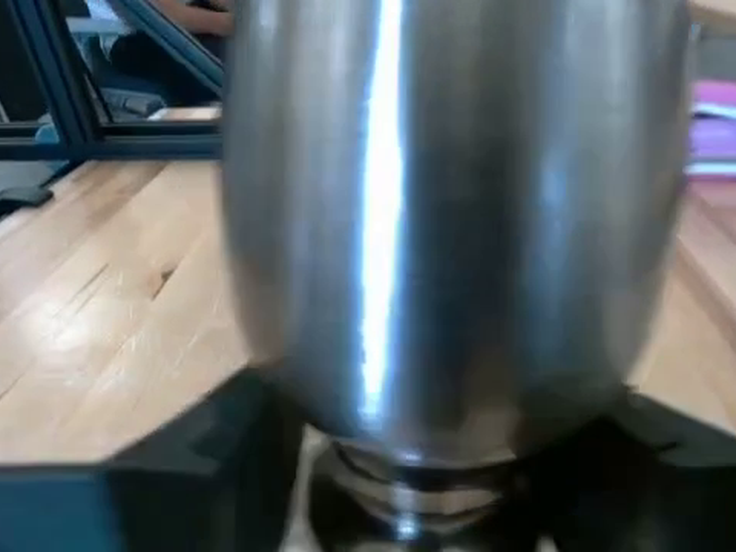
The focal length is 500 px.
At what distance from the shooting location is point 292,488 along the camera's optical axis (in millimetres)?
87

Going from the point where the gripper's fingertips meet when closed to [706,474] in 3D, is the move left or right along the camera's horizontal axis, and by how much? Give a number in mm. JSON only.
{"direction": "right", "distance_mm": 26}

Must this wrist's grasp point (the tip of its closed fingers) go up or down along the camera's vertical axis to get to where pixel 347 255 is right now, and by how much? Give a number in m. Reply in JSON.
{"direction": "up", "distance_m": 0.022}

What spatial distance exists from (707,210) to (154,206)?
1.476 feet

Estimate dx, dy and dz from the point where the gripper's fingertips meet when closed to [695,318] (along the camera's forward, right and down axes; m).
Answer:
(0.178, 0.179, 0.005)

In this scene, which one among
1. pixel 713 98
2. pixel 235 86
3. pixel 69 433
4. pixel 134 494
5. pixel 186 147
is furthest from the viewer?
pixel 186 147

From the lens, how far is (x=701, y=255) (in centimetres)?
33.8

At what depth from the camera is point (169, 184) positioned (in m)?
0.465

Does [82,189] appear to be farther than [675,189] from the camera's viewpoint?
Yes

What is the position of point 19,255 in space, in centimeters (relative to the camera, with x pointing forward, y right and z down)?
(36.9, -26.5, -1.6)

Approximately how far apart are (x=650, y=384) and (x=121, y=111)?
1.882 feet

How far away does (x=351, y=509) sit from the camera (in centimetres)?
8.0

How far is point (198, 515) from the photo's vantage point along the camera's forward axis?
0.050 meters

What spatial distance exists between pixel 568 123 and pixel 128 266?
35.5cm

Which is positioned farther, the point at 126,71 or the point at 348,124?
the point at 126,71

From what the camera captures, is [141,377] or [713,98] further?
[713,98]

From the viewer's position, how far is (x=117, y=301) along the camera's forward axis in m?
0.318

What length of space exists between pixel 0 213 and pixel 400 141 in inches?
19.72

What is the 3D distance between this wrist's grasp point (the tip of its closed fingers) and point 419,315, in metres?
0.052

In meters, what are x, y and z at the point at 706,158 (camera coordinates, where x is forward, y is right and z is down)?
(0.421, 0.282, -0.098)

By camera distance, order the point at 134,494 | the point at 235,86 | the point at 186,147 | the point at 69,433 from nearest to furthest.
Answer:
the point at 134,494, the point at 235,86, the point at 69,433, the point at 186,147

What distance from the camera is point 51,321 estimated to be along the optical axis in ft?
0.995

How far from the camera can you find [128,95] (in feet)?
1.829

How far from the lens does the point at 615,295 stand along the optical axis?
6.3 centimetres

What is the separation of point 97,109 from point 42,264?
0.240 meters

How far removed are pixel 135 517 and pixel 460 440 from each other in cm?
4.1

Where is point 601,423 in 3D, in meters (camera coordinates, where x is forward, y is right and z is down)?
(0.068, 0.032, 0.020)
